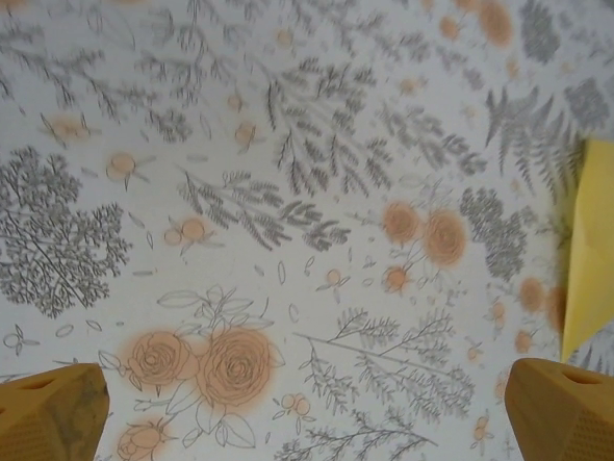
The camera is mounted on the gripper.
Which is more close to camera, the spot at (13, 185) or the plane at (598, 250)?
spot at (13, 185)

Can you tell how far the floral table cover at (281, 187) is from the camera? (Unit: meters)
0.241

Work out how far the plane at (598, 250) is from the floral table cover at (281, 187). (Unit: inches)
11.4

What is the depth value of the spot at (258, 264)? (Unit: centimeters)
23.1

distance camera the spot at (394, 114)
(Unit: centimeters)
28.6

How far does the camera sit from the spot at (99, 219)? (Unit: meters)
0.195

